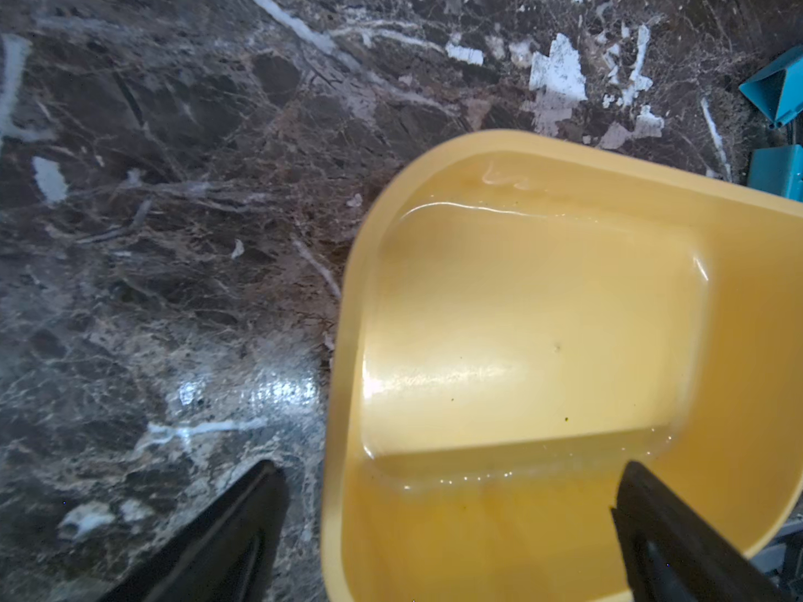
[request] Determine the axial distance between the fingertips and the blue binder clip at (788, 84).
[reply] 0.168 meters.
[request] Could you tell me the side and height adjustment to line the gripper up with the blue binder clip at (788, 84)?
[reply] 0.191 meters to the right, 0.081 meters up.
